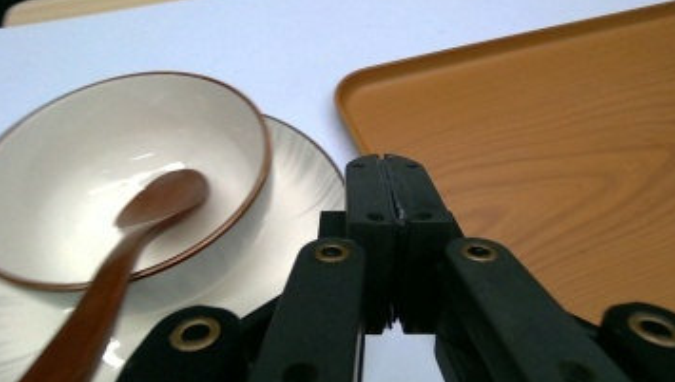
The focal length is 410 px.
* **the point at (128,204) observed depth:** 204mm
* **nearer item, the point at (472,221) vs the point at (4,122):** The point at (472,221)
* **distance camera to the point at (618,69):** 316mm
* **nearest to cam (the point at (487,192)|the point at (381,210)):** The point at (381,210)
* **the point at (440,289) z-depth:** 83mm
* **distance the point at (440,289) to the point at (4,122):** 332mm
